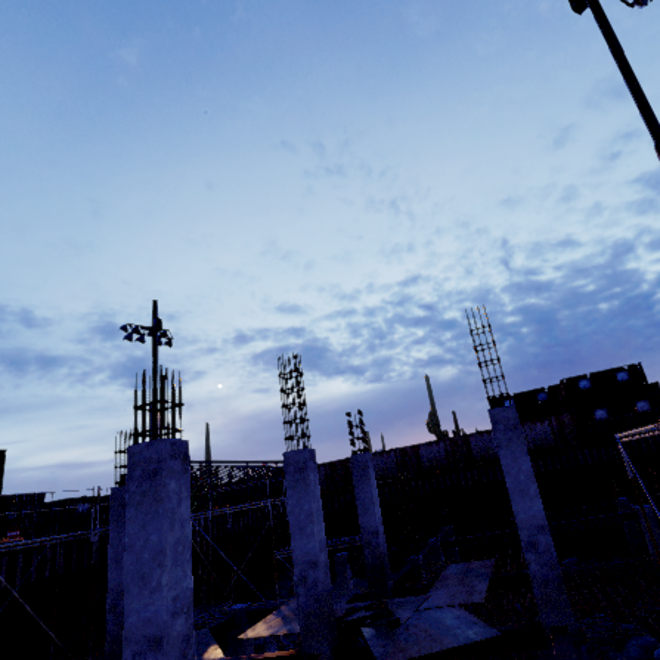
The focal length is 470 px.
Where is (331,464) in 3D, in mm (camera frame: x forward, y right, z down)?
(39301, 408, 10893)

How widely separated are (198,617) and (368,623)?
40.2 feet

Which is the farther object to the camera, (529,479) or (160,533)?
(529,479)

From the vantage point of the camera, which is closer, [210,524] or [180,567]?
[180,567]

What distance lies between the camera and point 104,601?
18.9 meters

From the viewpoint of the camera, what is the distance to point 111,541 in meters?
12.9

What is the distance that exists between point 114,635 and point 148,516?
7532 millimetres

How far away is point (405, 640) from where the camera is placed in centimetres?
991

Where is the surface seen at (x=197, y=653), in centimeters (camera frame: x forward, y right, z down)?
(1236, -312, 785)

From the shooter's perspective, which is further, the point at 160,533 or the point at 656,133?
the point at 656,133

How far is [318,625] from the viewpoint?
414 inches

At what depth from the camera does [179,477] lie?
24.0 feet

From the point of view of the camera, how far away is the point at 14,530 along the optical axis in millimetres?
24740

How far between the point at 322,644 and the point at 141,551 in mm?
5632

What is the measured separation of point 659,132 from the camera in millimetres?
9852

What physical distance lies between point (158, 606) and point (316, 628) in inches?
207

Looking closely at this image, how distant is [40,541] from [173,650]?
1321cm

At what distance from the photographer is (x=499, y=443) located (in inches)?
394

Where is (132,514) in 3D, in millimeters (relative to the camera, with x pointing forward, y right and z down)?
(7019, -2677, 2542)

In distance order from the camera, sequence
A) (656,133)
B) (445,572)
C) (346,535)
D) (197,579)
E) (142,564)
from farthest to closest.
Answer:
1. (346,535)
2. (197,579)
3. (445,572)
4. (656,133)
5. (142,564)

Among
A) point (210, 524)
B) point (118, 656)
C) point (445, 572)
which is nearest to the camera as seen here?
point (118, 656)

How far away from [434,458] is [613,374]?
50.8 ft

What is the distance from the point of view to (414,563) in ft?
62.5
